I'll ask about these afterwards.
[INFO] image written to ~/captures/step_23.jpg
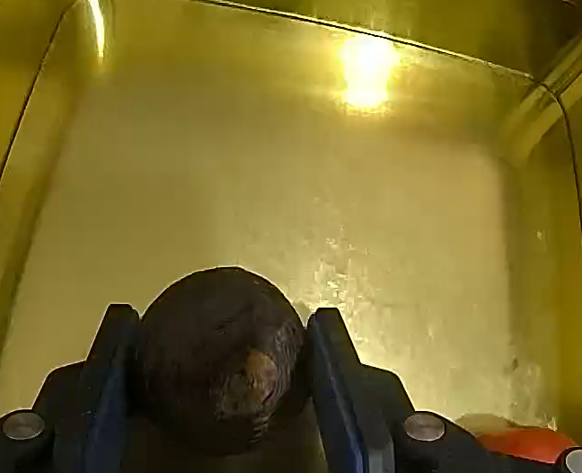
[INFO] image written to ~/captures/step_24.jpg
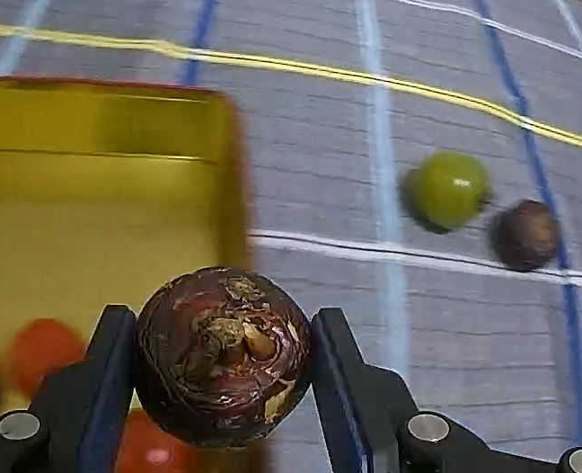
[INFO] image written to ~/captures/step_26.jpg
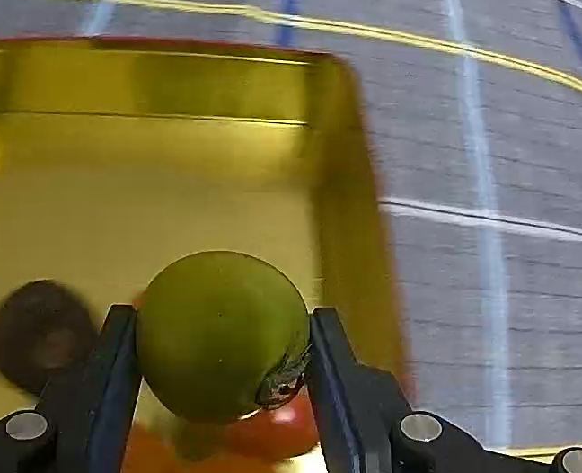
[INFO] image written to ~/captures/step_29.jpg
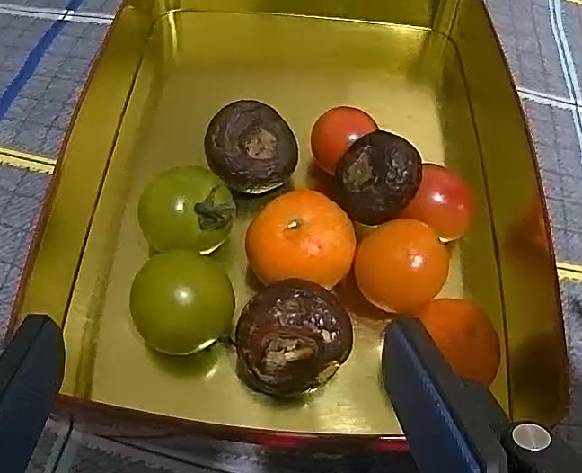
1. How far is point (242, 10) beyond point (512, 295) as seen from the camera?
3.4 in.
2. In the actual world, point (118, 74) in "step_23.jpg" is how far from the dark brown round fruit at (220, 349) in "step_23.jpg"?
3.5 in.
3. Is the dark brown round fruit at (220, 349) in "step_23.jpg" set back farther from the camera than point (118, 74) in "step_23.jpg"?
No.
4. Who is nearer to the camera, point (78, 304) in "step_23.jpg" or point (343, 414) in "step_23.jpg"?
Point (343, 414) in "step_23.jpg".
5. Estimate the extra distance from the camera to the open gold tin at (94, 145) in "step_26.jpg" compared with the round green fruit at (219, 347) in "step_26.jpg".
4.9 in.
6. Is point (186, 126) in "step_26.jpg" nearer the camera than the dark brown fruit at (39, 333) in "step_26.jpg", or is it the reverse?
The dark brown fruit at (39, 333) in "step_26.jpg".
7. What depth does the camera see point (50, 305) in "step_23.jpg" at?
4.9 in.
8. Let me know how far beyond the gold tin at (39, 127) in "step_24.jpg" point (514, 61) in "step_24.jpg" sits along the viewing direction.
5.7 in.
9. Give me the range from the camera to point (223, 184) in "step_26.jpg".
9.1 in.
